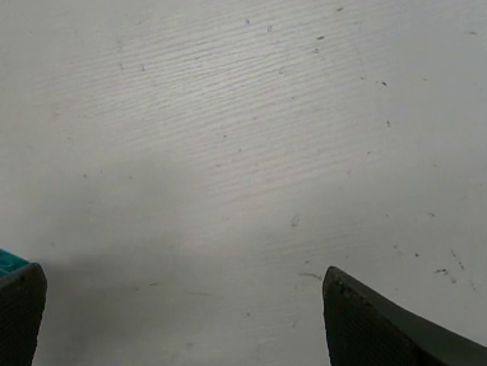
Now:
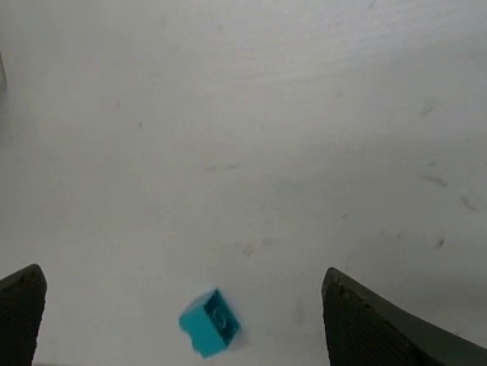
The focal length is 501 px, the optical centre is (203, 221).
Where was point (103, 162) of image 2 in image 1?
hidden
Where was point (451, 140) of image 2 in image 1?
[316, 244]
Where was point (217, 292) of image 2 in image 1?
out of view
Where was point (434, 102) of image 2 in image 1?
[297, 217]
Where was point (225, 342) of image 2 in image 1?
out of view
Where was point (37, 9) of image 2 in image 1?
out of view
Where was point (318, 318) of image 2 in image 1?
out of view
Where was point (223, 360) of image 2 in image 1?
out of view
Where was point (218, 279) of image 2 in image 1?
out of view
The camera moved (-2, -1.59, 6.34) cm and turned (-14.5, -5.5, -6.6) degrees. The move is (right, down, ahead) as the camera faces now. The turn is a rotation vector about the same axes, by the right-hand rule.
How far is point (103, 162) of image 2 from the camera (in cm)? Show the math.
Match in image 1: hidden, so can't triangulate
Depth ~ 34.1 cm
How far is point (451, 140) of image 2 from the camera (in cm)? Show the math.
Match in image 1: (316, 244)
Lens distortion: small
Without the rotation = (316, 244) rotated by (14.5, 5.5, 6.6) degrees = (374, 131)
Disparity in x = 374 - 451 = -77 px
Pixels from centre = 374 - 203 = 171 px
Depth = (focal length * move right - pixels from centre * move ahead) / disparity = (501 * (-2) - 171 * 6.34) / (-77) = (-1002 - 1084.14) / (-77) = -2086.14 / (-77) = 27.1 cm
